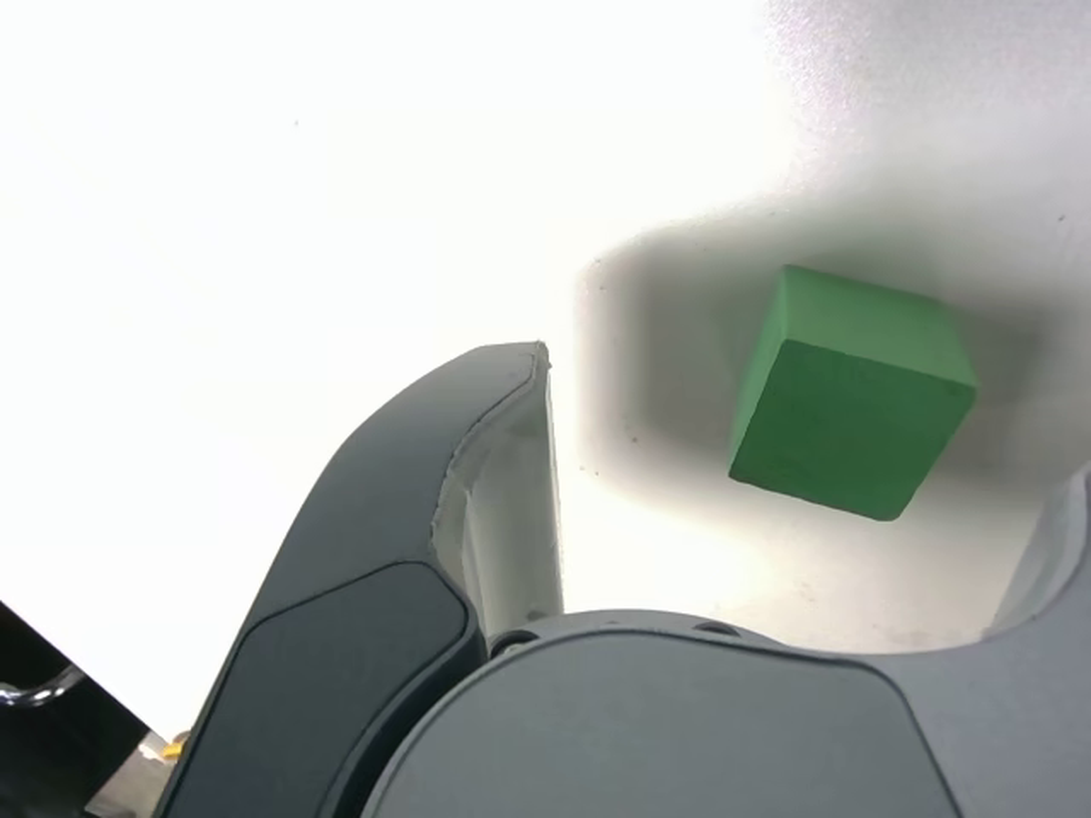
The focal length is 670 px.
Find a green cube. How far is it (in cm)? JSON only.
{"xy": [853, 413], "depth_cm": 13.7}
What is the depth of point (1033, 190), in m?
0.14
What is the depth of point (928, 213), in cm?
14.9
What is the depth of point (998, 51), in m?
0.13
